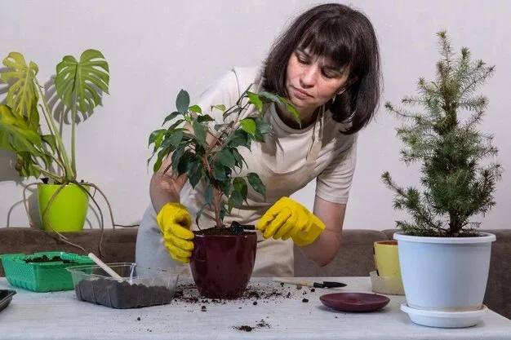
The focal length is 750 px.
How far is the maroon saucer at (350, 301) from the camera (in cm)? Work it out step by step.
Edges: (319, 300), (390, 300)
Actual size ≈ 12.2 cm
Size in the image = 390 − 319 = 71 px
Distance from the camera = focal length × actual size / size in the image = 750 × 12.2 / 71 = 128.9 cm
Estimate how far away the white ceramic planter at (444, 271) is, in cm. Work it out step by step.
Edges: (393, 238), (495, 238)
Actual size ≈ 16.1 cm
Size in the image = 495 − 393 = 102 px
Distance from the camera = focal length × actual size / size in the image = 750 × 16.1 / 102 = 118.4 cm
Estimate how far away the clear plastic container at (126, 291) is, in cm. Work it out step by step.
Edges: (73, 285), (176, 285)
Actual size ≈ 18.2 cm
Size in the image = 176 − 73 = 103 px
Distance from the camera = focal length × actual size / size in the image = 750 × 18.2 / 103 = 132.5 cm
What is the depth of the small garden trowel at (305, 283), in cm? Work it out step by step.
Edges: (273, 280), (346, 286)
Actual size ≈ 15.4 cm
Size in the image = √((346 − 273)² + (286 − 280)²) = 73 px
Distance from the camera = focal length × actual size / size in the image = 750 × 15.4 / 73 = 158.2 cm
